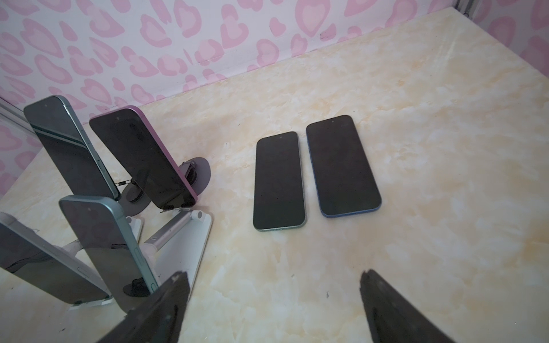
**Question:** From the viewpoint of someone facing the lens, which side is the blue-edged phone @ (347, 191) on when compared to the purple phone @ (123, 127), right or left?
**Answer:** Left.

**Question:** If x runs from the photo's left edge rightward, is the purple phone @ (123, 127)'s x minus the blue-edged phone @ (347, 191)'s x positive?
**Answer:** No.

**Question:** If this image were a map with north pointing down, which of the purple phone @ (123, 127) or the blue-edged phone @ (347, 191) would lie further north?
**Answer:** The blue-edged phone.

